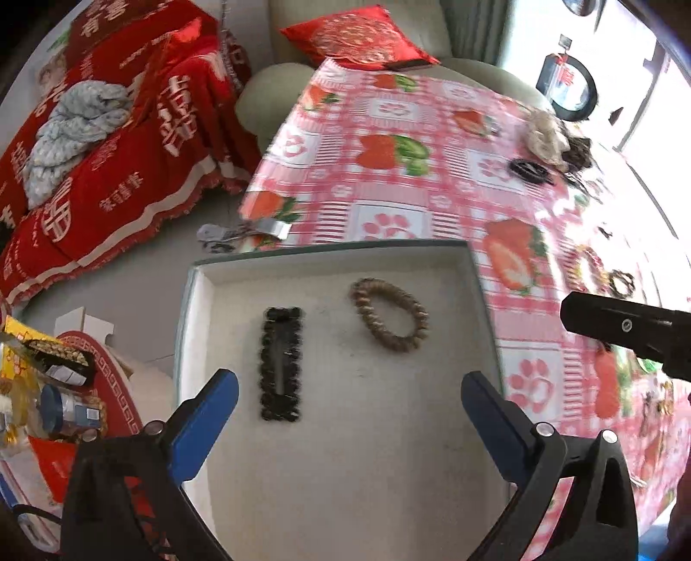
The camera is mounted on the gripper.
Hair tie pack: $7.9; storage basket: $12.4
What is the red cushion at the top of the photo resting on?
A green armchair
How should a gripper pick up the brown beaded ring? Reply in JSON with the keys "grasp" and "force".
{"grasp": "pinch one side of the ring from above", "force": "gentle"}
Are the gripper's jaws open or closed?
They are open
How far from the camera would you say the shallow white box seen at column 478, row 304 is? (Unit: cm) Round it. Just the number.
17
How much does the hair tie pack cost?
The hair tie pack costs $7.9.
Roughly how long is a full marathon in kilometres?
About 42 kilometres
